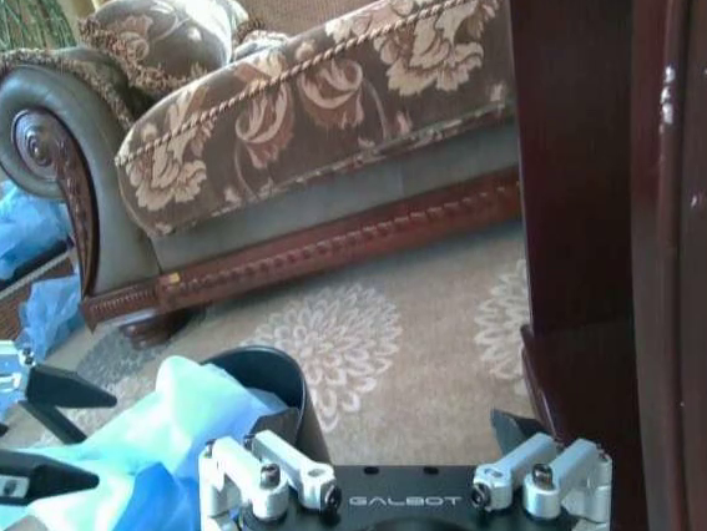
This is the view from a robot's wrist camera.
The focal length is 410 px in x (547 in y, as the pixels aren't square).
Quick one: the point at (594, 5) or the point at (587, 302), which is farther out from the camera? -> The point at (587, 302), I'd say.
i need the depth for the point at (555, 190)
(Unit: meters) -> Depth: 0.542 meters.
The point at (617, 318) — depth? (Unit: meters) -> Estimated at 0.597 meters.
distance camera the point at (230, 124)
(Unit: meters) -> It's about 0.874 meters away.
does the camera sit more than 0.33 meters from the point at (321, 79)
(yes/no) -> Yes
